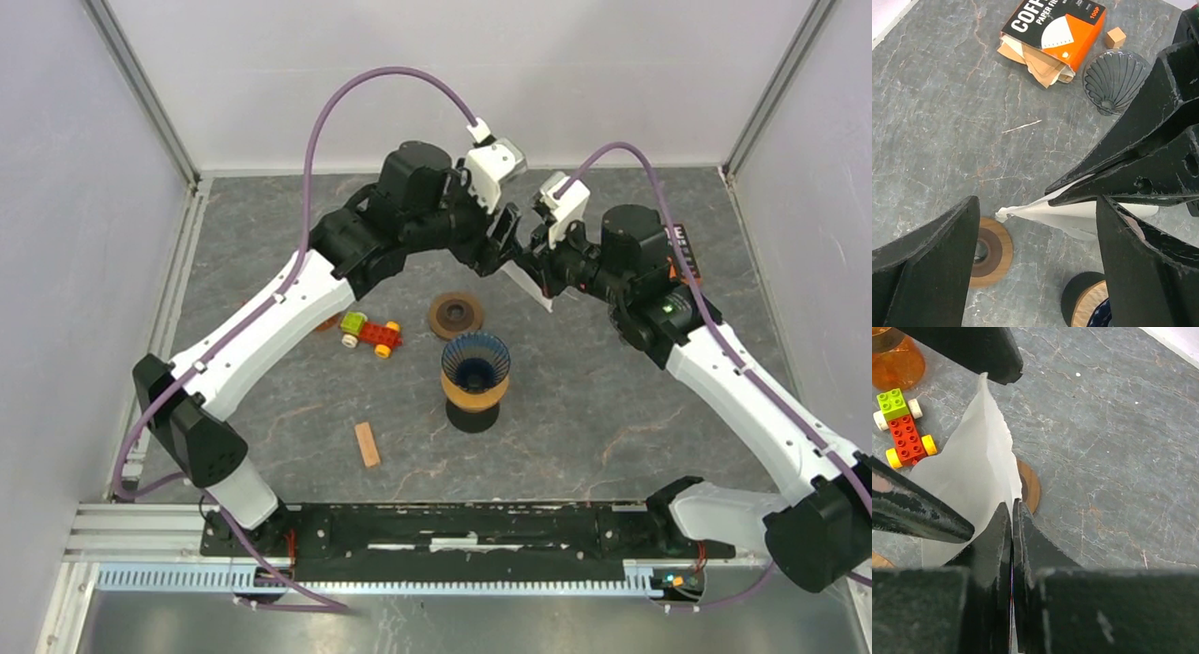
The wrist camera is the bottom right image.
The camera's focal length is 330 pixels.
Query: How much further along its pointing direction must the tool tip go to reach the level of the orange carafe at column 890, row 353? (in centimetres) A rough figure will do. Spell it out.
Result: thirty-two centimetres
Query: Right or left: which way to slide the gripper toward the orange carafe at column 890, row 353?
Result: left
